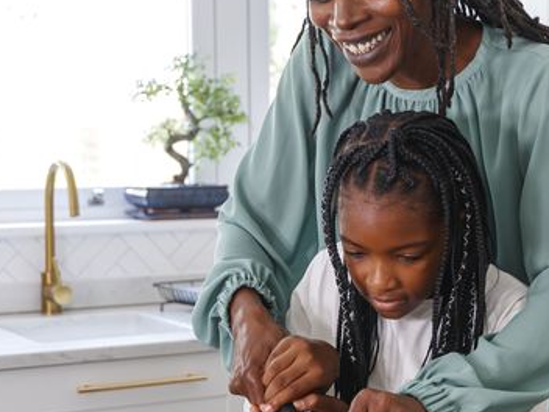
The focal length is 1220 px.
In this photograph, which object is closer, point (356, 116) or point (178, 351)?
point (356, 116)

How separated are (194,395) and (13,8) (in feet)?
4.26

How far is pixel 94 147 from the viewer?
3.65 meters

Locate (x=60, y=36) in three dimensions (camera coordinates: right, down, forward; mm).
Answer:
(-633, -499, 3577)

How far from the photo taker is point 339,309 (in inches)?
59.0

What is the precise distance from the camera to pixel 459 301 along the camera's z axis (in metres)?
1.38

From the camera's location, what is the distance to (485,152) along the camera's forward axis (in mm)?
1444

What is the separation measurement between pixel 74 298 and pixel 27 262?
165 mm

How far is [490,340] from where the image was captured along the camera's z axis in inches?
50.4

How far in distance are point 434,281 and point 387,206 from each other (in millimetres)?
110

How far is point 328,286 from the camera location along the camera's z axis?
5.00ft

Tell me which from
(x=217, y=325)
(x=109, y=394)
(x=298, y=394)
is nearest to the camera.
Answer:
(x=298, y=394)

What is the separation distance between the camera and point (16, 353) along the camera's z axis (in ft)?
8.79

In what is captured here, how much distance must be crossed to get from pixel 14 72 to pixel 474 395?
2.54 metres

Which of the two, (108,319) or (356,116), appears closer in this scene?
(356,116)

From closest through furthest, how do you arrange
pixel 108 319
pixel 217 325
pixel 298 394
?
pixel 298 394
pixel 217 325
pixel 108 319

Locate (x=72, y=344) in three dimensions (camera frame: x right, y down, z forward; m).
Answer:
(-0.49, 0.34, 2.94)

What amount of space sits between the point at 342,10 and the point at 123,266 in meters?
2.25

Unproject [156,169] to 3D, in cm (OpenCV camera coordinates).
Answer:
(-37, -11, 377)

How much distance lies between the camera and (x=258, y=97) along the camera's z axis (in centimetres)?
389

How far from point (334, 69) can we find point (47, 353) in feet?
4.54

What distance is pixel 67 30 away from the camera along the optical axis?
359cm

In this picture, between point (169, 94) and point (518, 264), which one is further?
point (169, 94)
